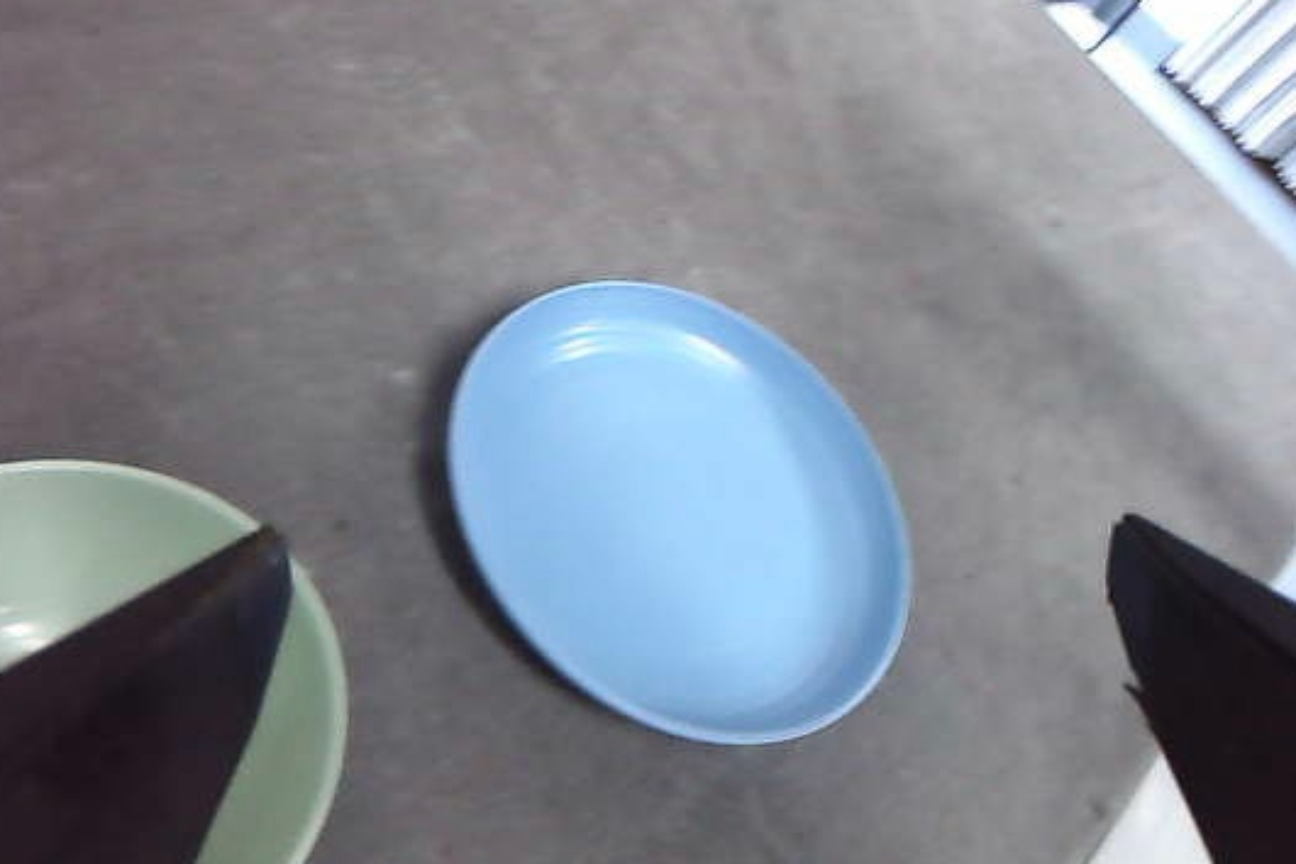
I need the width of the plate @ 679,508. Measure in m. 0.200 metres.
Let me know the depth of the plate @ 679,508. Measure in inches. 17.8 inches.
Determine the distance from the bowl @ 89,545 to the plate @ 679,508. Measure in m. 0.215 metres.
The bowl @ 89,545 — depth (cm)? 31.0 centimetres.
